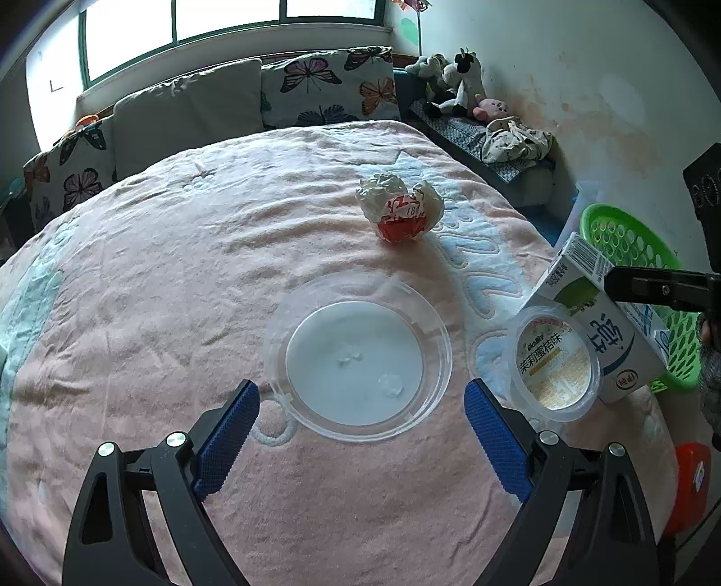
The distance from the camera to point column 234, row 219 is 21.8 cm.
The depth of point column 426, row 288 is 18.5 cm.
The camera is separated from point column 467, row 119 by 90.0 cm.
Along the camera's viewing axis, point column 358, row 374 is 14.6 cm out.
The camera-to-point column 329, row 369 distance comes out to 14.7 cm.
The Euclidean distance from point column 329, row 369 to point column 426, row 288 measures 8.6 cm.
